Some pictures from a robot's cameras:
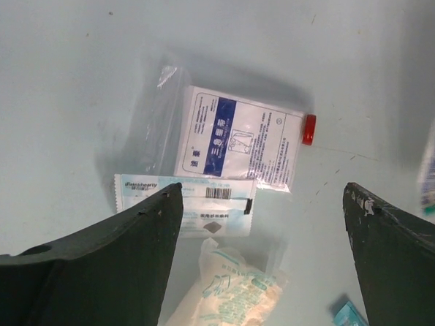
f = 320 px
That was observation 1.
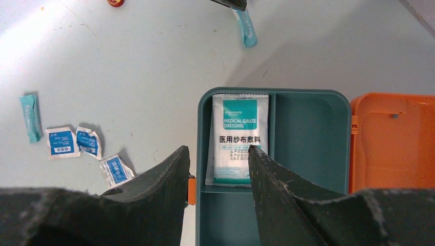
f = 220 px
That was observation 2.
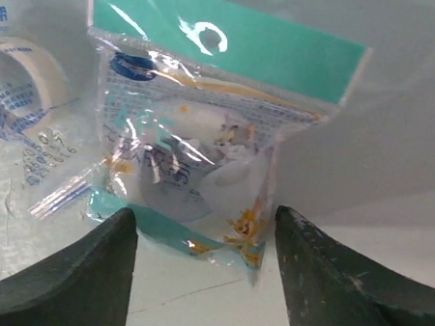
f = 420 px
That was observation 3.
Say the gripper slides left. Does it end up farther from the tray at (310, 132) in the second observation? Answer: Yes.
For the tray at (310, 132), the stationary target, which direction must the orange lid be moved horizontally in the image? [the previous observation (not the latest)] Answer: Left.
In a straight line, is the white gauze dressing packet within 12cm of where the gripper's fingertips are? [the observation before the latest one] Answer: Yes.
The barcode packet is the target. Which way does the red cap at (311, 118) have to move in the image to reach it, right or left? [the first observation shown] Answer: Left.
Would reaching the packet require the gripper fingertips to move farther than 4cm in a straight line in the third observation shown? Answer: Yes.
